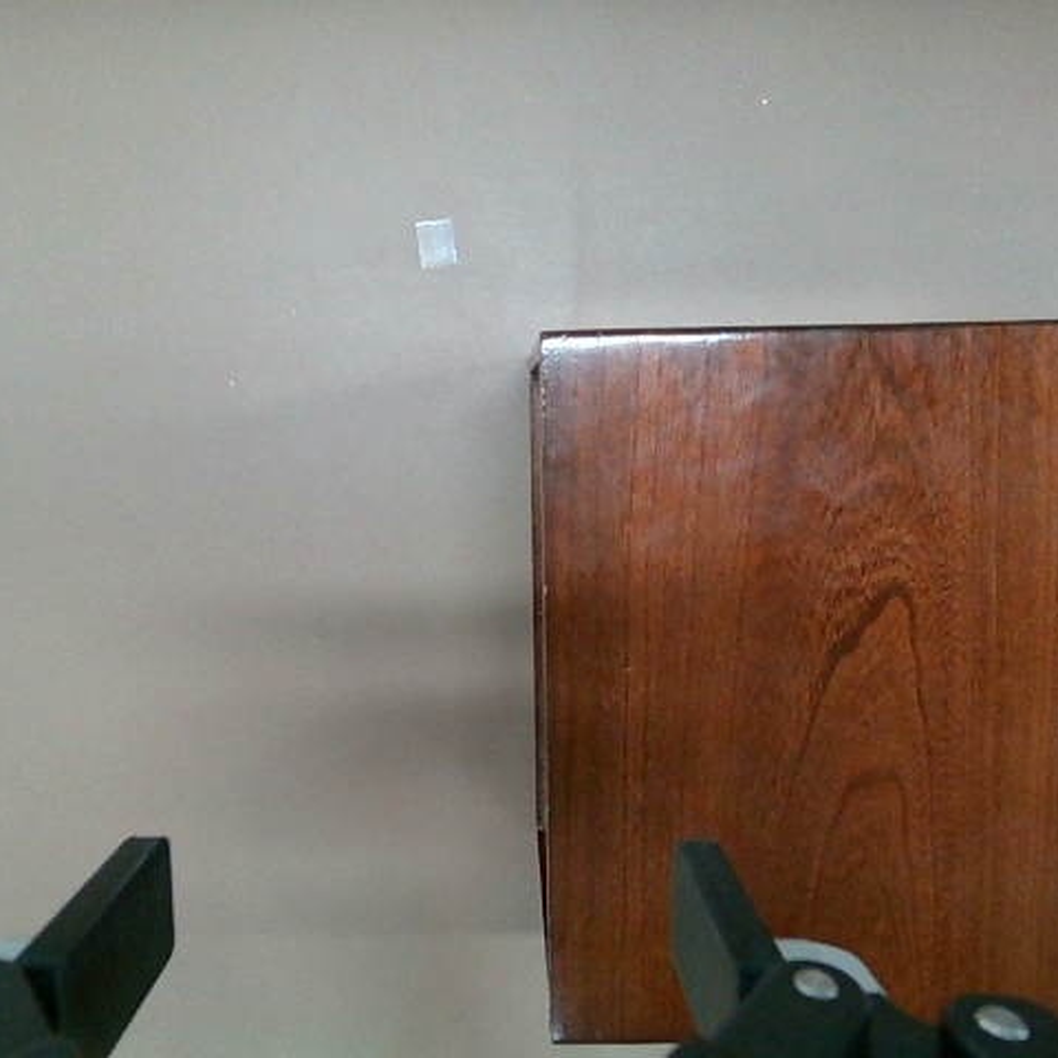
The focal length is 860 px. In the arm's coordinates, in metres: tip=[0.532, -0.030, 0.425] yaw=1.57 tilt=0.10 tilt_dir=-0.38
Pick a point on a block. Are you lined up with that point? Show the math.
Block: pixel (827, 545)
Going straight down, the gripper lands at: (486, 518)
Offset right in the picture ≈ 0.156 m
Offset up in the picture ≈ 0.018 m (measured parallel to the ground, though from here the point appears below the landing spot)
Picture right, in the arm's axes = (cos(yaw), sin(yaw)) = (cos(1.57), sin(1.57)) = (0.001, 1.000)
Picture up, in the arm's axes = (-sin(yaw), cos(yaw)) = (-1.000, 0.001)
Move = offset right × picture right + offset up × picture up = 0.156 × (0.001, 1.000) + 0.018 × (-1.000, 0.001) = (-0.018, 0.156) m
New position = tip + move = (0.532, -0.030) + (-0.018, 0.156) = (0.514, 0.126) m
Length of the move = √((-0.018)² + 0.156²) = 0.157 m
Lined up (within 0.02 m)? 0.157 ≥ 0.02, so no
